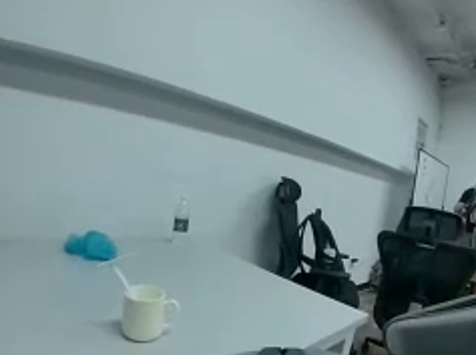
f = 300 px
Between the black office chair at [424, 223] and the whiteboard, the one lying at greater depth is the whiteboard.
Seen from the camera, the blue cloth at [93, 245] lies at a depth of 90 centimetres.
